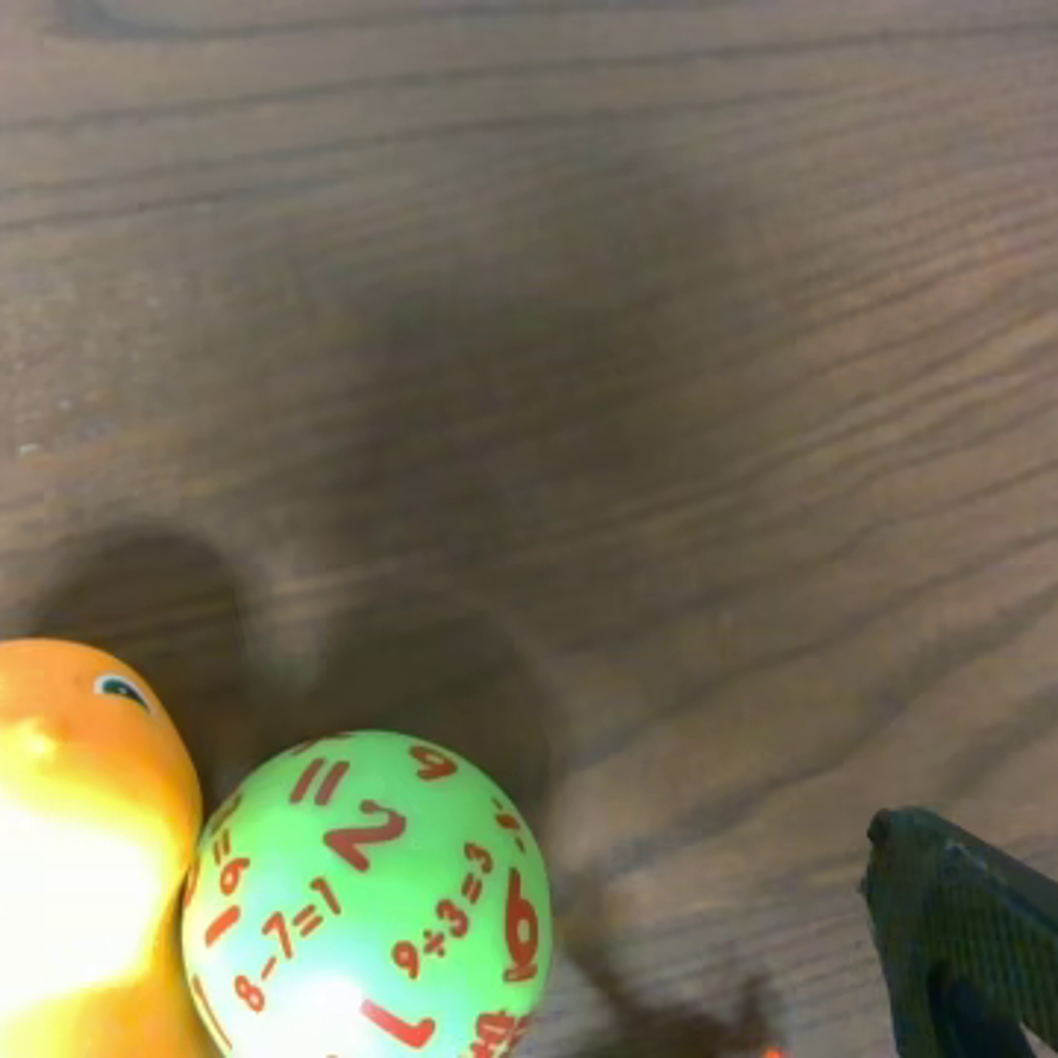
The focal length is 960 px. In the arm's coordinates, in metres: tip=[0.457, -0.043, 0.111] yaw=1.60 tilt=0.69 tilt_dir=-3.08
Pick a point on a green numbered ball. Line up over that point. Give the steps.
Green numbered ball: pixel (365, 927)
Where the gripper would land: (421, 840)
Error right in the picture ≈ -0.008 m
Error up in the picture ≈ -0.013 m
Picture right, in the arm's axes = (cos(yaw), sin(yaw)) = (cos(1.60), sin(1.60)) = (-0.029, 1.000)
Picture up, in the arm's axes = (-sin(yaw), cos(yaw)) = (-1.000, -0.029)
Move = error right × picture right + error up × picture up = -0.008 × (-0.029, 1.000) + (-0.013) × (-1.000, -0.029) = (0.013, -0.008) m
Target = tip + move = (0.457, -0.043) + (0.013, -0.008) = (0.470, -0.051) m
Distance to move = √(0.013² + (-0.008)²) = 0.015 m
Lined up before the move (within 0.02 m)? 0.015 < 0.02, so yes
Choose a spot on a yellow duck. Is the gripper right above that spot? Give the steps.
Yellow duck: pixel (30, 724)
Where the gripper would land: (421, 840)
Error right in the picture ≈ -0.065 m
Error up in the picture ≈ 0.018 m
Picture right, in the arm's axes = (cos(yaw), sin(yaw)) = (cos(1.60), sin(1.60)) = (-0.029, 1.000)
Picture up, in the arm's axes = (-sin(yaw), cos(yaw)) = (-1.000, -0.029)
Move = error right × picture right + error up × picture up = -0.065 × (-0.029, 1.000) + 0.018 × (-1.000, -0.029) = (-0.016, -0.066) m
Target = tip + move = (0.457, -0.043) + (-0.016, -0.066) = (0.441, -0.109) m
Distance to move = √((-0.016)² + (-0.066)²) = 0.068 m
Lined up (within 0.02 m)? 0.068 ≥ 0.02, so no
